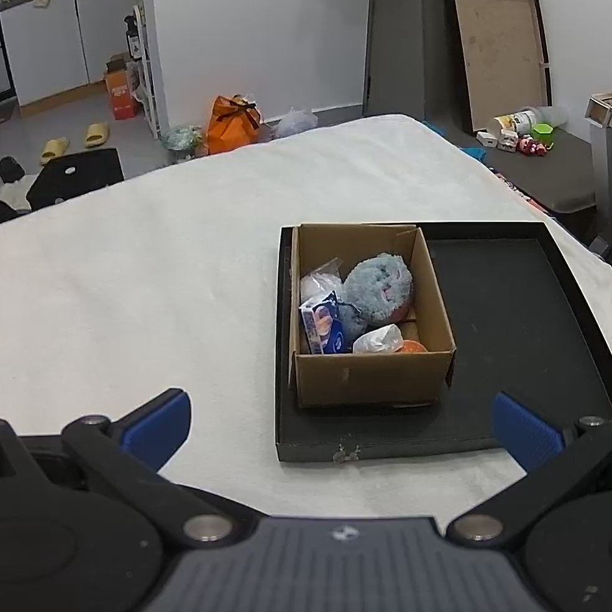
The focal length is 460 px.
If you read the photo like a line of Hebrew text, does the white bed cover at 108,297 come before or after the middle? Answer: After
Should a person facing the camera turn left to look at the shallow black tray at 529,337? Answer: Yes
